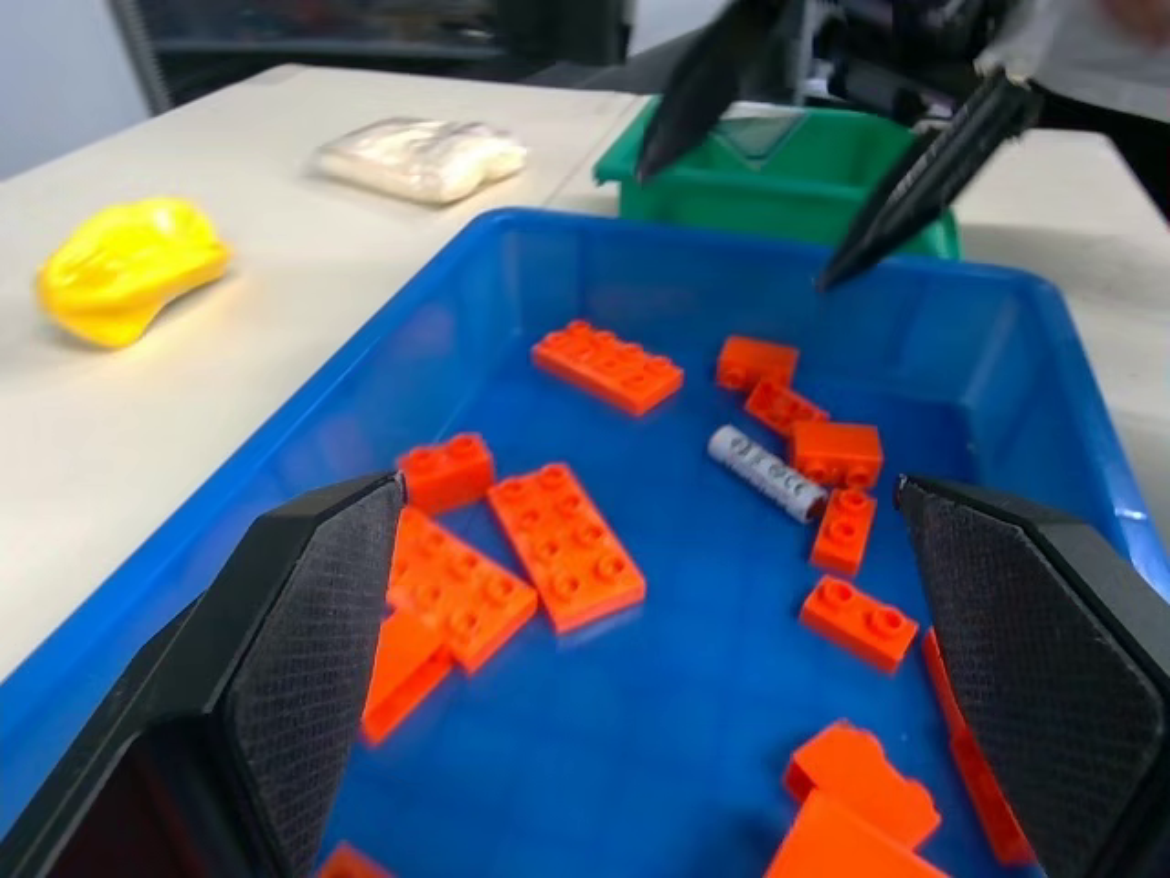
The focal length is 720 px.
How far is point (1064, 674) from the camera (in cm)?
6.6
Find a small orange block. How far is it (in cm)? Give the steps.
Location: (582, 575)
Endpoints: (524, 566), (605, 523)
Size in the image = sqrt((605 - 524)**2 + (566 - 523)**2) = 92 px
Actual size ~ 3.0 cm
Distance from the camera = focal length * actual size / size in the image = 720 * 3.0 / 92 = 23.5 cm
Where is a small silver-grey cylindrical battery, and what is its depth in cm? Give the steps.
Location: (801, 498)
Endpoints: (713, 437), (822, 512)
Size in the image = sqrt((822 - 713)**2 + (512 - 437)**2) = 132 px
Actual size ~ 4.8 cm
Distance from the camera = focal length * actual size / size in the image = 720 * 4.8 / 132 = 26.2 cm
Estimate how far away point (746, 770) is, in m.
0.188
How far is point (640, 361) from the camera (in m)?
0.314
